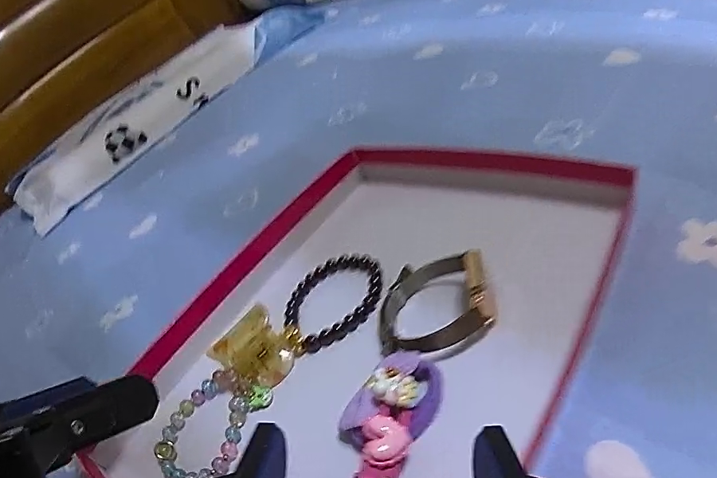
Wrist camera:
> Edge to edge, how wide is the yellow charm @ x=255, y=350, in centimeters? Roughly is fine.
Approximately 4 centimeters.
